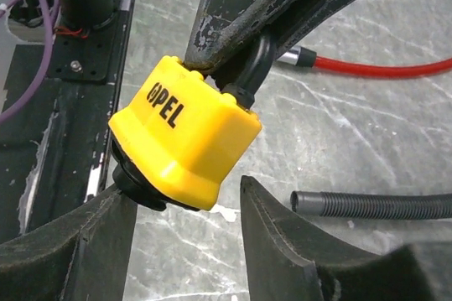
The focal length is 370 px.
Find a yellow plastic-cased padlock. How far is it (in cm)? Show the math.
Location: (184, 131)
Opposite edges: (148, 181), (213, 88)
Size in pixels = √((213 - 148)² + (181 - 88)²) = 113 px
Real size ≈ 3.4 cm
Distance from the camera = focal length × real size / size in pixels = 370 × 3.4 / 113 = 11.1 cm
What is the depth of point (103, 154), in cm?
39.1
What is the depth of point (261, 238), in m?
0.092
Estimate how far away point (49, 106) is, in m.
0.407
